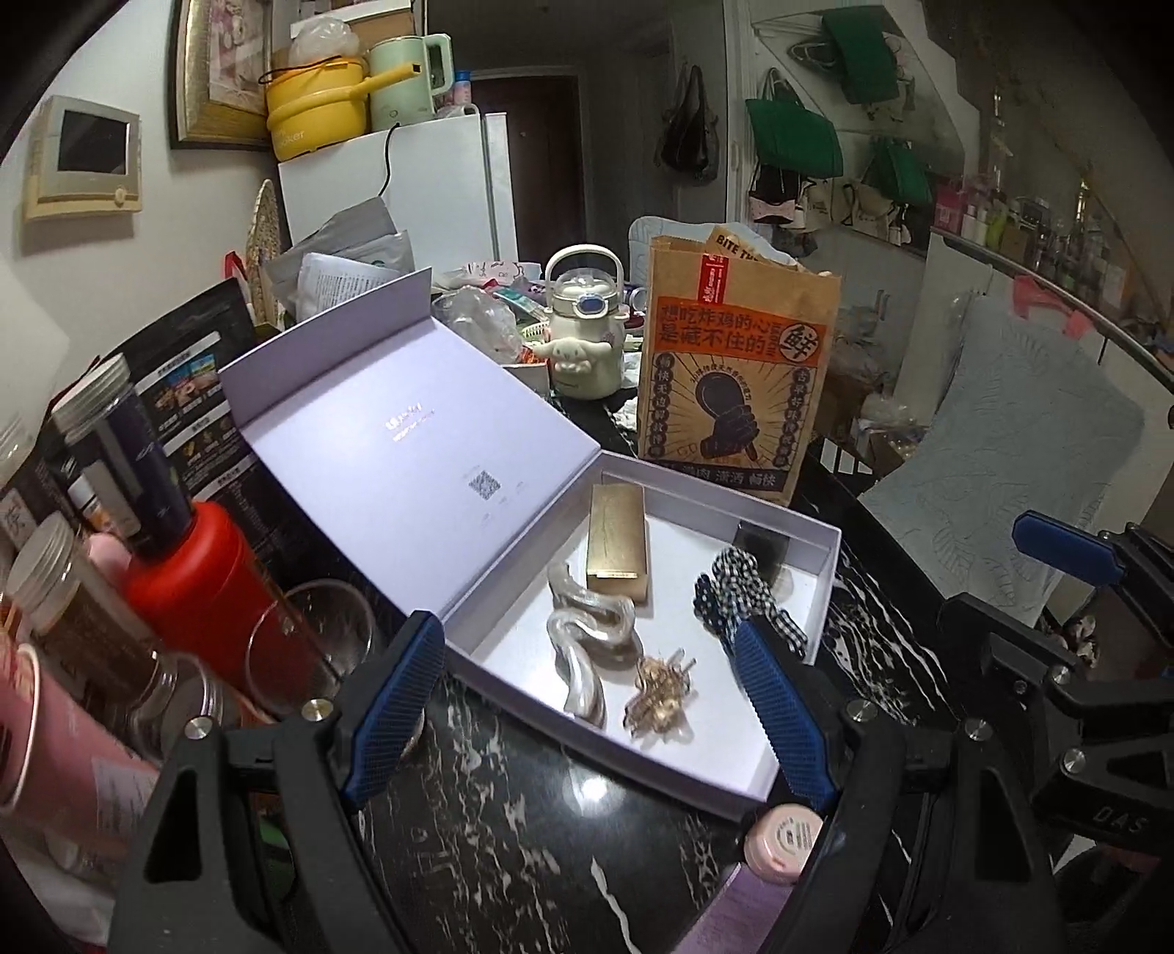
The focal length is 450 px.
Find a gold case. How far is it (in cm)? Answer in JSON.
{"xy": [617, 541], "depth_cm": 33.9}
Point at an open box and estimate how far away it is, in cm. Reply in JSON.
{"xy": [822, 530], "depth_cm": 31.9}
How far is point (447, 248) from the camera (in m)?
0.843
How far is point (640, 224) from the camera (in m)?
0.794
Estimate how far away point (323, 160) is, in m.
0.613
